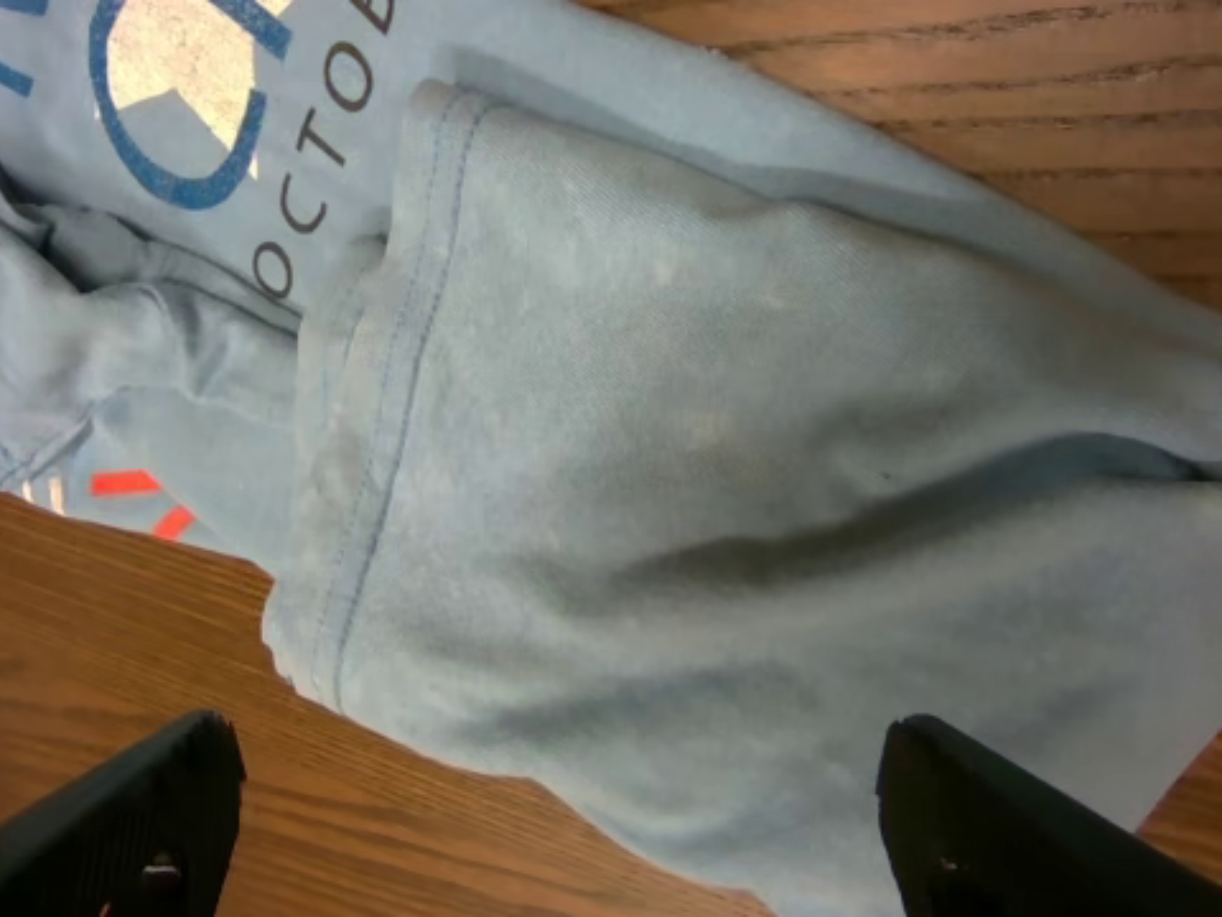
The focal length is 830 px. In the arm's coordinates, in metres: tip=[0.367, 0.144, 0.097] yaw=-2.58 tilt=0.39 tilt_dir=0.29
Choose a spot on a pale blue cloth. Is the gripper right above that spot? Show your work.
Pale blue cloth: at (721, 457)
Where the gripper would land: (725, 478)
Error right in the picture ≈ -0.001 m
Error up in the picture ≈ 0.004 m
Picture right, in the arm's axes = (cos(yaw), sin(yaw)) = (cos(-2.58), sin(-2.58)) = (-0.846, -0.533)
Picture up, in the arm's axes = (-sin(yaw), cos(yaw)) = (0.533, -0.846)
Move = error right × picture right + error up × picture up = -0.001 × (-0.846, -0.533) + 0.004 × (0.533, -0.846) = (0.003, -0.003) m
New position = tip + move = (0.367, 0.144) + (0.003, -0.003) = (0.370, 0.141) m
Distance to move = √(0.003² + (-0.003)²) = 0.004 m
Lined up (within 0.02 m)? 0.004 < 0.02, so yes
